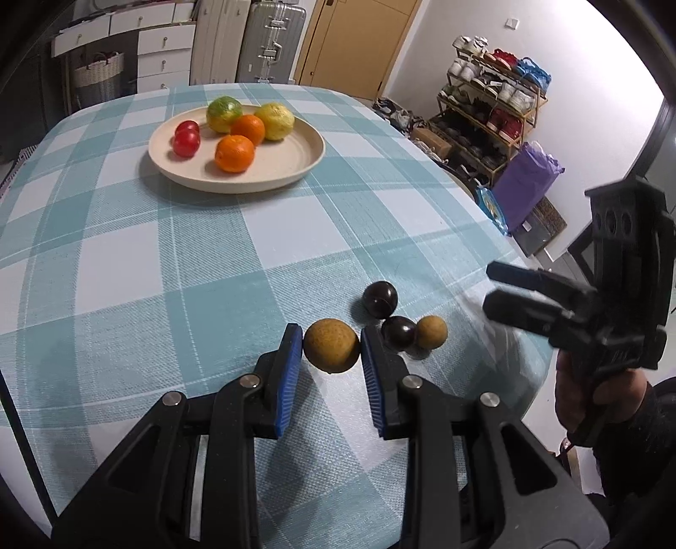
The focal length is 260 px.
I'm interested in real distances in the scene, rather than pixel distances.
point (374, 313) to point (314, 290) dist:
5.1 cm.
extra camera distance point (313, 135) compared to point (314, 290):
12.1 cm.
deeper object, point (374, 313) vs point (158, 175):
Point (158, 175).
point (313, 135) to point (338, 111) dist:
23.6 cm.
